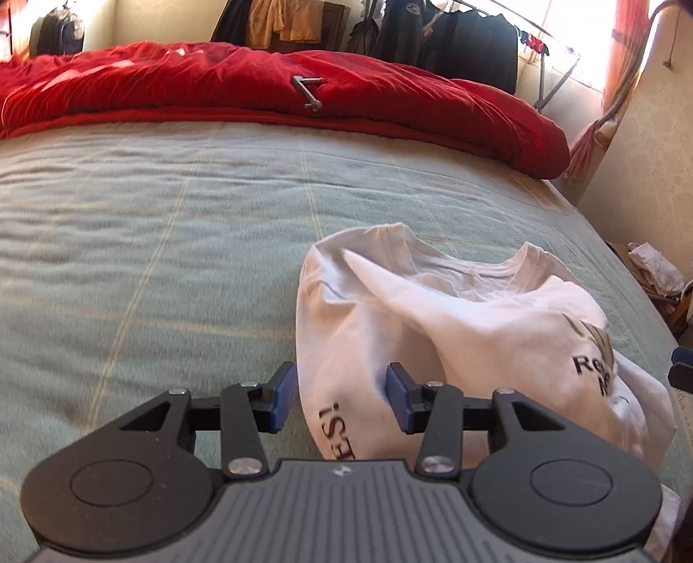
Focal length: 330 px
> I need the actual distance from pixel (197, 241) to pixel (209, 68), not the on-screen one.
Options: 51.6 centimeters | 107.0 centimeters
51.6 centimeters
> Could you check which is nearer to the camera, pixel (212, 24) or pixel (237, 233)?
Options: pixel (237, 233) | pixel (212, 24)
pixel (237, 233)
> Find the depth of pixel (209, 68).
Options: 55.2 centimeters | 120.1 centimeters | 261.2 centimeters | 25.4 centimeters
55.2 centimeters
